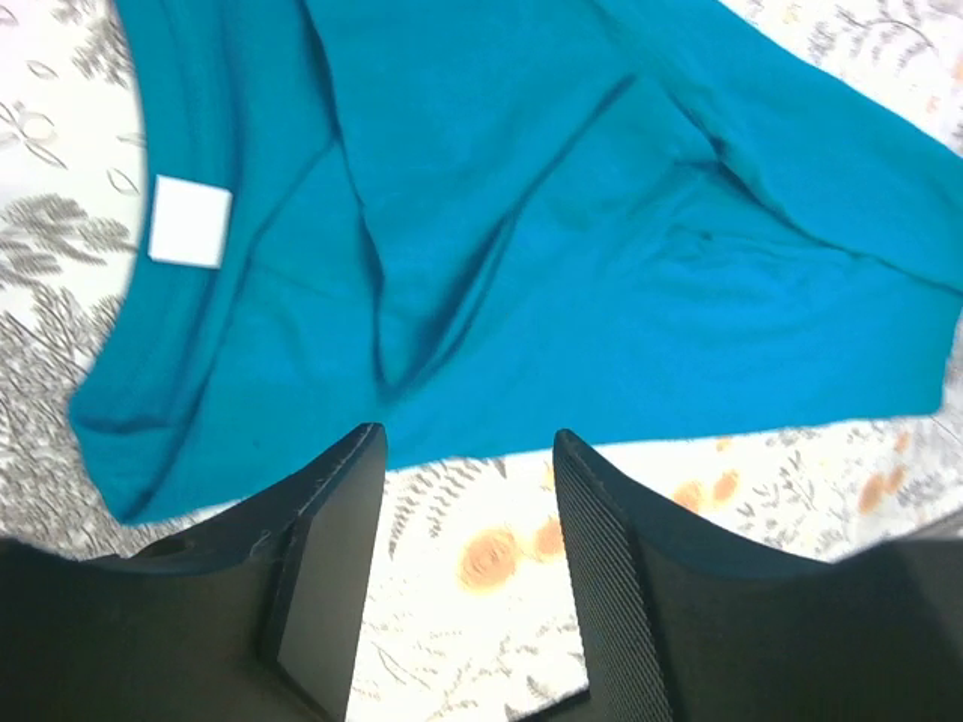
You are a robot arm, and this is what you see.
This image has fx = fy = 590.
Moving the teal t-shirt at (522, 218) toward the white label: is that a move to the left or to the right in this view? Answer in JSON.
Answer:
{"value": "left"}
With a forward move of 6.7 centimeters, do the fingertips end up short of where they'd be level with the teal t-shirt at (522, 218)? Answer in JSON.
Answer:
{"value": true}
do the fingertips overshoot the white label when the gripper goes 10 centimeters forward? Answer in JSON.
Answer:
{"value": true}
